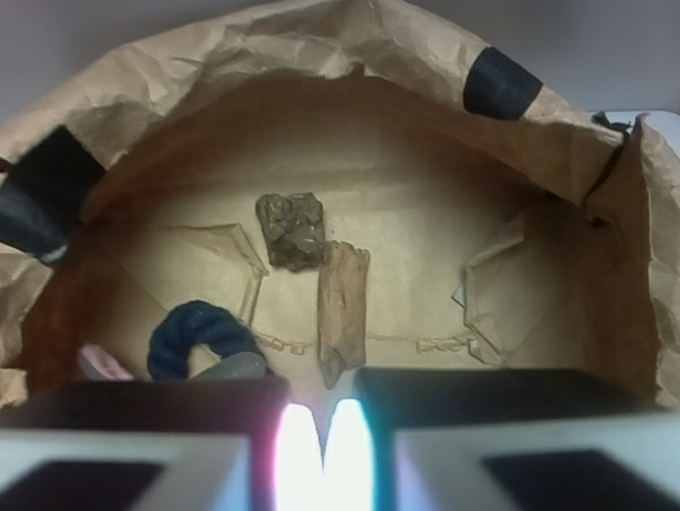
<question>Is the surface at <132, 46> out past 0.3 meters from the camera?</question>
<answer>No</answer>
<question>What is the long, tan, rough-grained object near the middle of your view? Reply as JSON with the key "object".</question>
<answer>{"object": "piece of wood"}</answer>
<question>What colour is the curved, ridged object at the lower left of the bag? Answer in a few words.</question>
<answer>Dark navy blue</answer>
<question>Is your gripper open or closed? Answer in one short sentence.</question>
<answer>My gripper looks nearly closed, with only a narrow gap between the fingertips.</answer>
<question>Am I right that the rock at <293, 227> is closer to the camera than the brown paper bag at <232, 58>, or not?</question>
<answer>No</answer>
